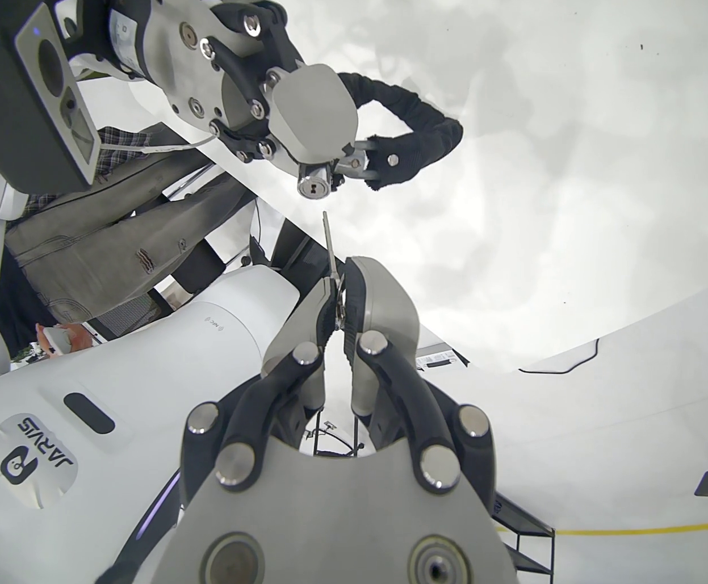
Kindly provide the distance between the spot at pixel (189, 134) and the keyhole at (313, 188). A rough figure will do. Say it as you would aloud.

fifty-five centimetres

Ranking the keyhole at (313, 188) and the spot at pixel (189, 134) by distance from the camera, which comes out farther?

the spot at pixel (189, 134)

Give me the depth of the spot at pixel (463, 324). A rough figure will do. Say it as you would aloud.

fifty-two centimetres

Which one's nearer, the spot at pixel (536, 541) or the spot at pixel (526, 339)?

the spot at pixel (526, 339)

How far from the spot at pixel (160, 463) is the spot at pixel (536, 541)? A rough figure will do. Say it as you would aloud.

three hundred seventy-six centimetres

